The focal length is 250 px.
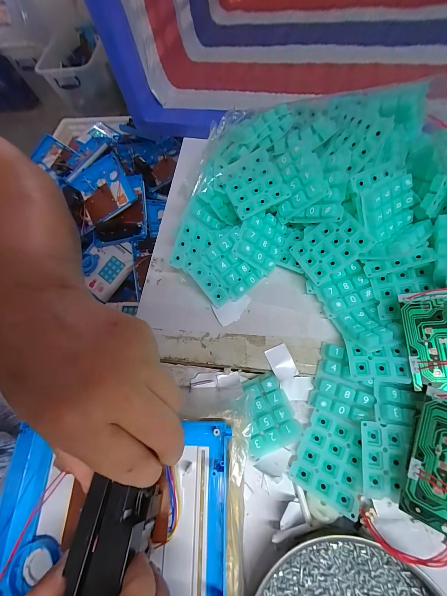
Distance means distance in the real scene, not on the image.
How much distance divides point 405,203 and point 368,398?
17.2cm

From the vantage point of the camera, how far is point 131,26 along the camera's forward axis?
0.293 m

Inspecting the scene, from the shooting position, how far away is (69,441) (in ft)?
0.385

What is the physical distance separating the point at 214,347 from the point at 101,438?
0.426 feet

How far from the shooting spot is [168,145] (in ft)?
2.324

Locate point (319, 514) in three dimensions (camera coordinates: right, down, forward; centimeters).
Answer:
(7.0, 15.9, 18.5)

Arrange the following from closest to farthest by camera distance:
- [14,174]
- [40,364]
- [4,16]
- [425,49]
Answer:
[40,364] < [14,174] < [425,49] < [4,16]

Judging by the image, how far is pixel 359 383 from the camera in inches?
8.29

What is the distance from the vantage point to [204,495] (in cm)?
18.4

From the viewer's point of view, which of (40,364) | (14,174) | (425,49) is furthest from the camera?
(425,49)

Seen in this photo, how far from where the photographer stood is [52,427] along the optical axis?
11.4 cm

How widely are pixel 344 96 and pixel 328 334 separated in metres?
0.241

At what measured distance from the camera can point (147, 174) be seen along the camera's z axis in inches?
26.77

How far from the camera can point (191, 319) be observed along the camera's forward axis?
0.255 m

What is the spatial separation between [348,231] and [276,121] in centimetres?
13.6

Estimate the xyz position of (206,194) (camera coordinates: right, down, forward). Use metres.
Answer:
(-0.017, -0.102, 0.248)

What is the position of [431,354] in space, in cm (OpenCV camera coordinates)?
(15.4, 4.2, 18.7)

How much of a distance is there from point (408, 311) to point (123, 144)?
2.717ft

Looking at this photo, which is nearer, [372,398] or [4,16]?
[372,398]

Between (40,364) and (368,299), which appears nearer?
(40,364)

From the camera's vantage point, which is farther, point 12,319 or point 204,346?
point 204,346

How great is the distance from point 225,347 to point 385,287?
0.153m

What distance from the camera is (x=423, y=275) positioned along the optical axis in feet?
0.712
